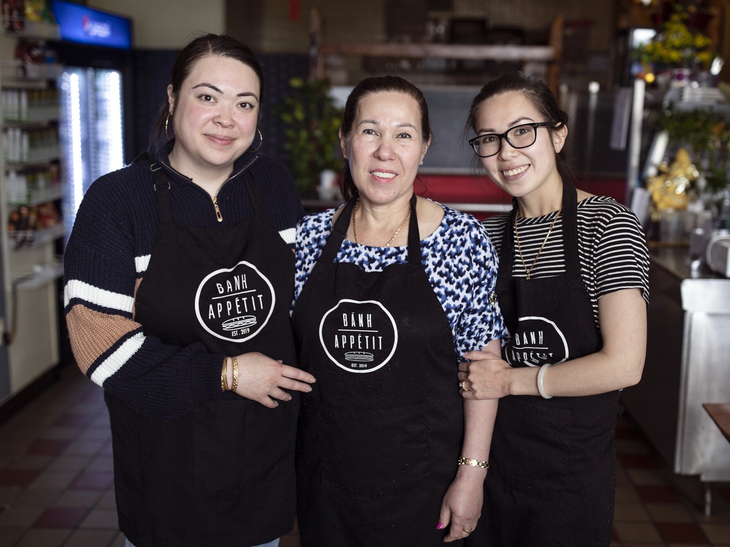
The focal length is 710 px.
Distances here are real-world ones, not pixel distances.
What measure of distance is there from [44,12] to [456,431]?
164 inches

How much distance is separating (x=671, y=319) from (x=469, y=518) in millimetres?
2096

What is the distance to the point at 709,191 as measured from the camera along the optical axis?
4.31 m

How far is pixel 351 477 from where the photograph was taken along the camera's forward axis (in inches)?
72.0

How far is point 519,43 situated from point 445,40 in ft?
3.12

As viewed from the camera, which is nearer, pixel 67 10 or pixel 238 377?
pixel 238 377

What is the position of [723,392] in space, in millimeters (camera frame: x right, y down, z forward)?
(1684, 560, 3335)

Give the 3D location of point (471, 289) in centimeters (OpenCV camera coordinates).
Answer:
(27, 4, 178)

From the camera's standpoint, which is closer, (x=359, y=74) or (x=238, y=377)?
(x=238, y=377)

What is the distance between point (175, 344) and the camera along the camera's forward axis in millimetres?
1798

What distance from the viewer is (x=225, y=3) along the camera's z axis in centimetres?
834

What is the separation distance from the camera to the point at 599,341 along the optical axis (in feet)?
6.00

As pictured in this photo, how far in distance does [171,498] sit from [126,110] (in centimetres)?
611

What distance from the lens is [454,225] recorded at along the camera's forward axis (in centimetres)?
182

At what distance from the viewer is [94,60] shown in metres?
6.10

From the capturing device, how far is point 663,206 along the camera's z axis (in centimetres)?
426

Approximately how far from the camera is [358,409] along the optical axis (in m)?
1.80

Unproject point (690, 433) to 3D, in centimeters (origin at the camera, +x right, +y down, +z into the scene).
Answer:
(153, 76, 334)

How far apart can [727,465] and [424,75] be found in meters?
7.08

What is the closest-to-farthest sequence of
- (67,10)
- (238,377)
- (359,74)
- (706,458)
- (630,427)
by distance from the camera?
(238,377)
(706,458)
(630,427)
(67,10)
(359,74)

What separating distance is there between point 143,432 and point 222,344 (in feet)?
0.99

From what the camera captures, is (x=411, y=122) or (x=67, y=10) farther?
(x=67, y=10)

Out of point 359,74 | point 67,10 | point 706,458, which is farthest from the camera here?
point 359,74
